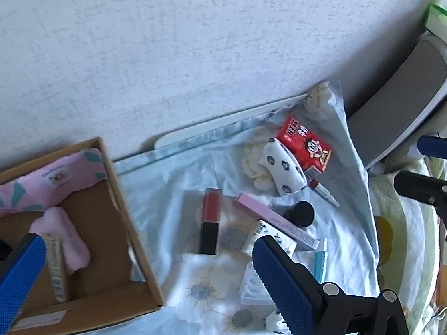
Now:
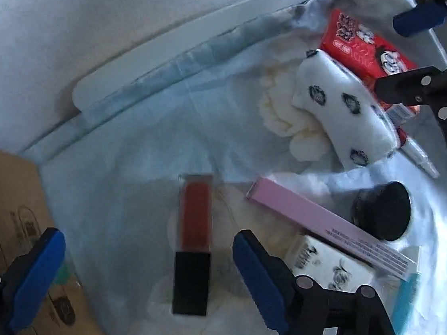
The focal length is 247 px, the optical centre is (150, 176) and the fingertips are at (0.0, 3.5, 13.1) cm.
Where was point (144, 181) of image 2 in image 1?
[184, 190]
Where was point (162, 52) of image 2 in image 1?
[203, 129]
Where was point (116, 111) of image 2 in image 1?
[172, 153]
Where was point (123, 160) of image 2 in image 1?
[174, 179]
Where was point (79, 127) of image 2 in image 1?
[150, 157]
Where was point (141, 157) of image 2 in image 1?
[183, 178]
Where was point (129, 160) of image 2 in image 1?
[177, 179]
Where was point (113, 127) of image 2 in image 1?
[169, 161]
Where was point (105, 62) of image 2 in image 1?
[175, 130]
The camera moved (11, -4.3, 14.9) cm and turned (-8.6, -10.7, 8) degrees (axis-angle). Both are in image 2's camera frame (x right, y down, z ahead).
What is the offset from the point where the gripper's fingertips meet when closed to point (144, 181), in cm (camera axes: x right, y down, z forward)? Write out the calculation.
Match in image 1: (184, 190)
Lens distortion: small
Without the rotation = (184, 190) rotated by (8.6, 10.7, -8) degrees = (232, 144)
Shift in x = 232 - 144 = 88 px
Pixels from centre = 232 - 150 = 82 px
Depth = (focal length · move right - pixels from centre · move ahead) / shift = (247 · 11 - 82 · 14.9) / 88 = (2717 - 1221.8) / 88 = 1495.2 / 88 = 17.0 cm
Right of the camera = (x - centre x) · depth / focal length = (144 - 150) · 17.0 / 247 = -0.4 cm
Down from the camera = (y - centre y) · depth / focal length = (181 - 176) · 17.0 / 247 = 0.3 cm
From the fingertips = (right, down, depth) - fingertips = (-0.4, 0.3, 17.0) - (0.0, 3.5, 13.1) = (-0.4, -3.2, 3.9) cm
Between the fingers? no
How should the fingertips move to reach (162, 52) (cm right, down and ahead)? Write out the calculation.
Match in image 1: (203, 129)
Lens distortion: large, but it mostly cancels out here
Without the rotation = (203, 129) rotated by (8.6, 10.7, -8) degrees = (247, 74)
Shift in x = 247 - 162 = 85 px
Pixels from centre = 247 - 150 = 97 px
Depth = (focal length · move right - pixels from centre · move ahead) / shift = (247 · 11 - 97 · 14.9) / 85 = (2717 - 1445.3) / 85 = 1271.7 / 85 = 15.0 cm
Right of the camera ≈ 0.8 cm
Down from the camera ≈ -8.3 cm
From the fingertips = (right, down, depth) - fingertips = (0.8, -8.3, 15.0) - (0.0, 3.5, 13.1) = (0.8, -11.8, 1.9) cm
Between the fingers? no
